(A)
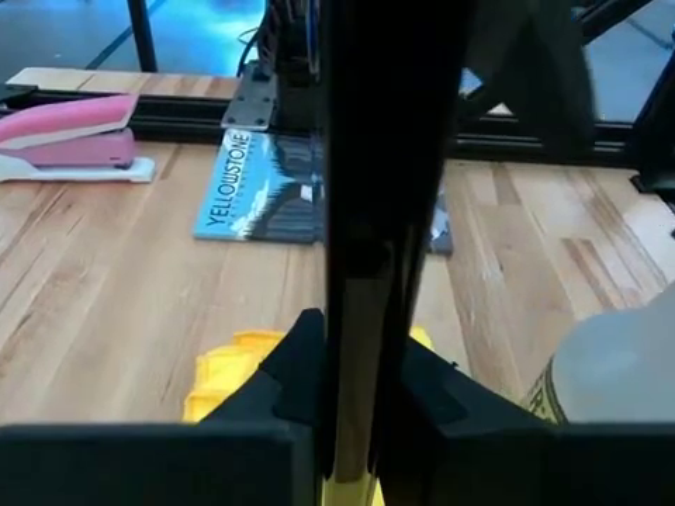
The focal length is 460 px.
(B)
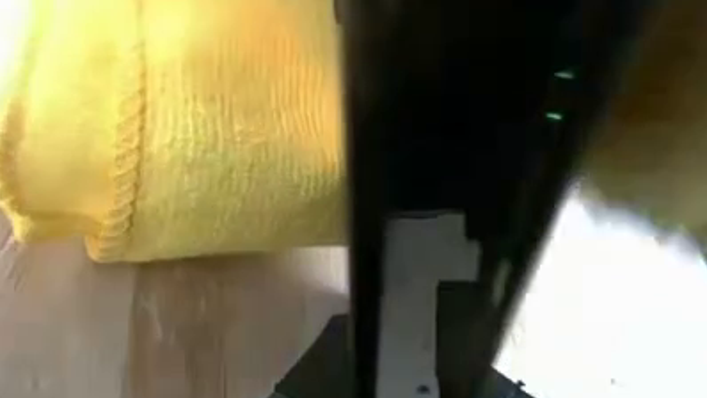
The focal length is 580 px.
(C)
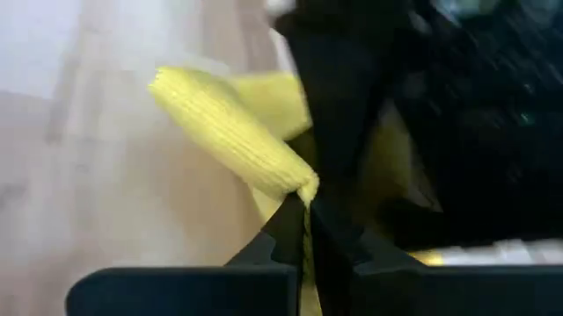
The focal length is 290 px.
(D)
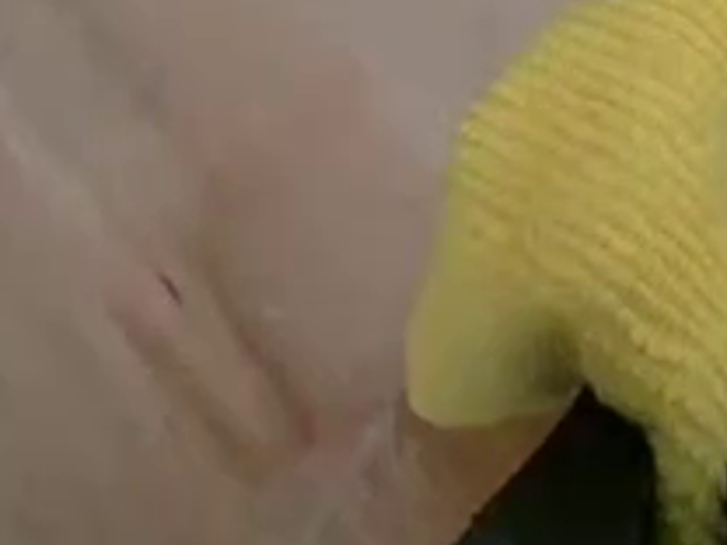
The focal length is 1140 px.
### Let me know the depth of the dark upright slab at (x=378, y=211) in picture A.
That's 5.2 cm.

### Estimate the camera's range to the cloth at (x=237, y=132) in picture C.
Estimated at 10.1 cm.

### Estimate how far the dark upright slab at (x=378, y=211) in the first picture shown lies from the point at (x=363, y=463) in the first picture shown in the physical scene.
Close to 4.9 cm.

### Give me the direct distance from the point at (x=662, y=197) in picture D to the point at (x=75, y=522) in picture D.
About 9.1 cm, straight-line.

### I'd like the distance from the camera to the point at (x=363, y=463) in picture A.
Approximately 7.9 cm.

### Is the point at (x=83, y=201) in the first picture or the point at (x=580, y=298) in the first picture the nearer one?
That's the point at (x=580, y=298) in the first picture.

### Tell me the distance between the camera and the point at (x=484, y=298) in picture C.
I'd estimate 3.5 cm.

